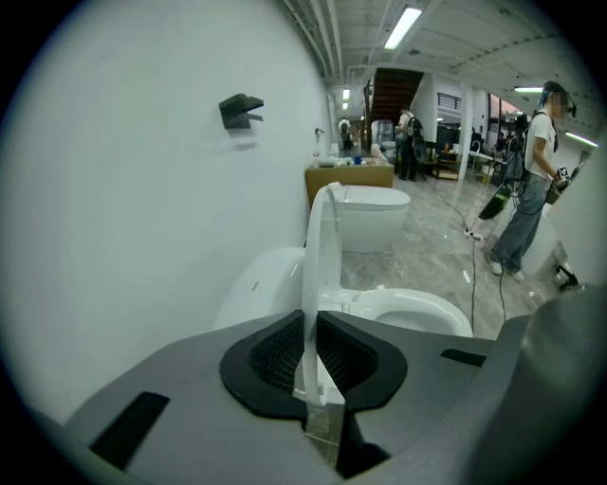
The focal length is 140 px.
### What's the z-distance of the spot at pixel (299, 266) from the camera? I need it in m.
0.338

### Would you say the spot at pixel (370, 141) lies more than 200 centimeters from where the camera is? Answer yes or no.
yes

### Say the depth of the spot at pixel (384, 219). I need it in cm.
93.3

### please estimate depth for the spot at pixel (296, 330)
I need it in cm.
9.4

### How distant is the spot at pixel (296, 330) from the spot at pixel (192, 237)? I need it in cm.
39.7

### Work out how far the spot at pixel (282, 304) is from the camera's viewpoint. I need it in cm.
25.8

